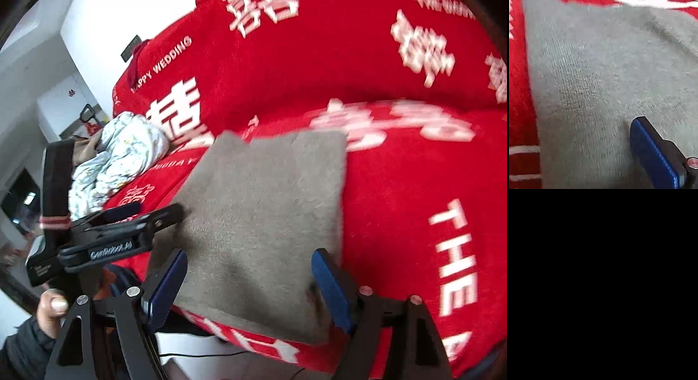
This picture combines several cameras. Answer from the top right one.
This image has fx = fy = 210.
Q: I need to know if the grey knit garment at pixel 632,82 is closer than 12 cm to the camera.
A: No.
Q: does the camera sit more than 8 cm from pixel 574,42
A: Yes.
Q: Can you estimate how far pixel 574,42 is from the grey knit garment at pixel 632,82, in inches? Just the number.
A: 2.6
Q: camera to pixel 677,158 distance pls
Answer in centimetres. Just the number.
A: 9.0
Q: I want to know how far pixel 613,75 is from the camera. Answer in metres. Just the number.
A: 0.168
